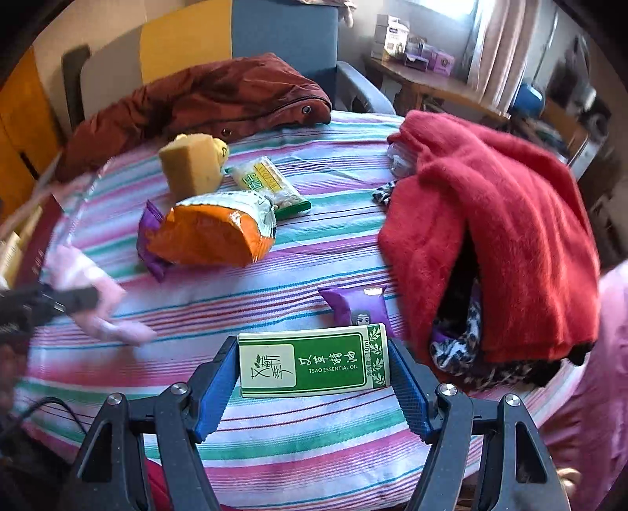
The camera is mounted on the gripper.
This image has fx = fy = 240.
**What's the camera depth reading for the spot at pixel (x=366, y=341)? Reply in plain English.**
Approximately 0.108 m.

**Check whether the camera can see a green essential oil box.**
yep

